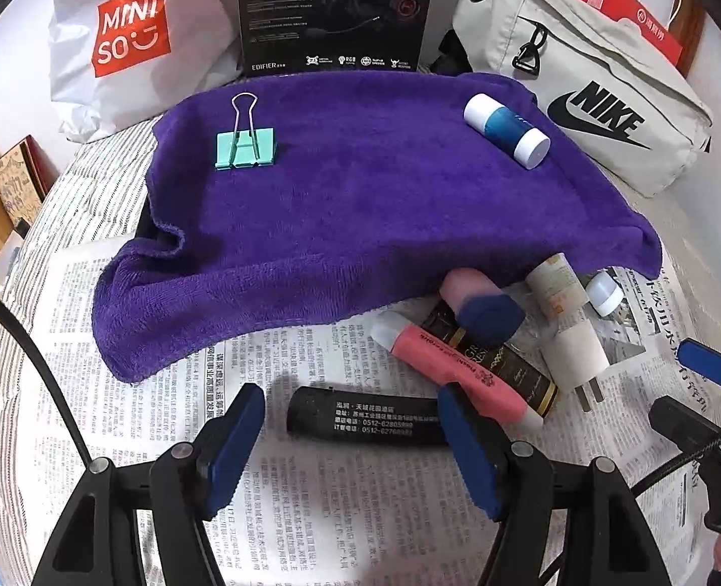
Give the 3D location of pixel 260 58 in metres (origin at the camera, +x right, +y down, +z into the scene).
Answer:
(-0.113, -0.276, 0.269)

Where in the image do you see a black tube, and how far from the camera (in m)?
(362, 417), 0.114 m

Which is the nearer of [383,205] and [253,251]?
[253,251]

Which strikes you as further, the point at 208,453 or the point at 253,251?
the point at 253,251

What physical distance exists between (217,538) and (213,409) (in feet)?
0.195

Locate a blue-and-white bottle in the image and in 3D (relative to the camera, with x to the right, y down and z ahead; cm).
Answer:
[506,129], at (12.1, -13.5, 20.8)

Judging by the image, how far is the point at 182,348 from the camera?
0.413 feet

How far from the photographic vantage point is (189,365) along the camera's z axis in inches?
5.02

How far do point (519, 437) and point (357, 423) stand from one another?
79 mm

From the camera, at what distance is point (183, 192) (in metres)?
0.159

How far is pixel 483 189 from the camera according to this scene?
0.197 m

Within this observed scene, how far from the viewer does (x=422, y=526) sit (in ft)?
0.321

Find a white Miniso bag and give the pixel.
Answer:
(124, 44)

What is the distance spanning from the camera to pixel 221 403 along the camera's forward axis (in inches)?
4.76

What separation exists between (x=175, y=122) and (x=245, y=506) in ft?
0.809

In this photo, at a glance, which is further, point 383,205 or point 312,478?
point 383,205

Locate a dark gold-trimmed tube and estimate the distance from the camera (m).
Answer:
[512,371], 0.129 m

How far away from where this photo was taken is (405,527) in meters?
0.098

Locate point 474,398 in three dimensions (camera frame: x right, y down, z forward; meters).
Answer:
(0.048, 0.044, 0.118)

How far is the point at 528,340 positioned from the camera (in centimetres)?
14.7

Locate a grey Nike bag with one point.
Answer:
(593, 94)

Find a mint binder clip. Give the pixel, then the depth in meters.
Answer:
(245, 147), 0.186 meters

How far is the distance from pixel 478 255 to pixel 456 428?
0.249ft
